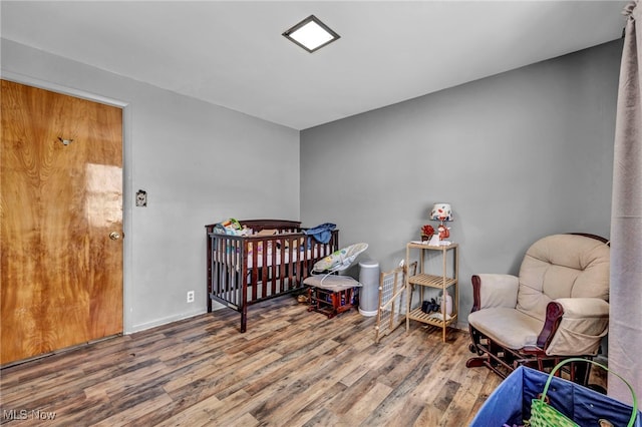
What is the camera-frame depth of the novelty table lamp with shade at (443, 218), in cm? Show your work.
Edge pixels: (441, 202), (441, 240)
True size across the line of sight: about 36.3 cm
Size in the image = 240 - 202 = 38 px
Focal length: about 280 px
Distance from the camera = focal length * true size / size in the image = 280 * 36.3 / 38 = 267.5 cm
